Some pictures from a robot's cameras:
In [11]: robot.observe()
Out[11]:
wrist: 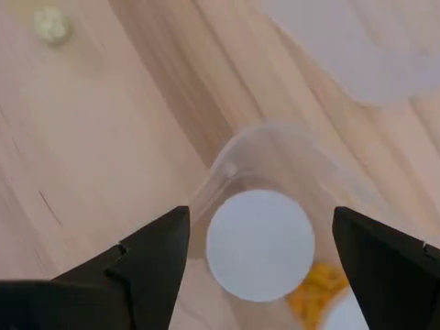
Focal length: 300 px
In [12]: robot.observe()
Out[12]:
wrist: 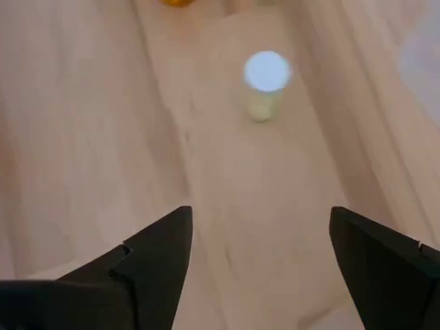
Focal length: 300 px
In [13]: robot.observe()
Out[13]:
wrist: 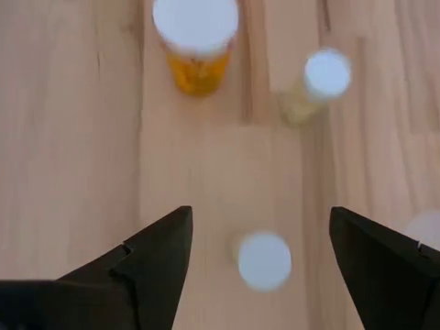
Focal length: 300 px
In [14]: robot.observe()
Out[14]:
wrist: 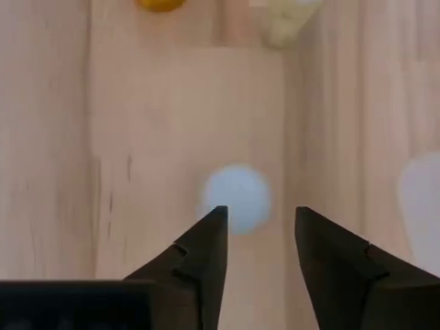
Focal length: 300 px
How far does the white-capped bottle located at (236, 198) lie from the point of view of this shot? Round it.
0.18 metres

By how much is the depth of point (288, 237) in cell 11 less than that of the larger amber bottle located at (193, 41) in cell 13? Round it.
0.04 metres

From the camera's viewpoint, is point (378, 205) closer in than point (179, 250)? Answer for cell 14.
nope

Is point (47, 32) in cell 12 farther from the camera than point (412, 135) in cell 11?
yep

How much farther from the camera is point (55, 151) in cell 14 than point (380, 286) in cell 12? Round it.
0.10 metres

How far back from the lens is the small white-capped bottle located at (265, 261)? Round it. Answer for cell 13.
0.14 metres

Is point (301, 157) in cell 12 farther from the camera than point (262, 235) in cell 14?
yep

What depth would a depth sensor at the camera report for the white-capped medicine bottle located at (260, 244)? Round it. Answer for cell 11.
0.12 metres

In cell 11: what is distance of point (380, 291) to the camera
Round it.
0.08 metres

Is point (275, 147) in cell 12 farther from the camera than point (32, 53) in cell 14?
yep

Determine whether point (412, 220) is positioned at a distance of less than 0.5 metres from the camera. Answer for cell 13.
yep

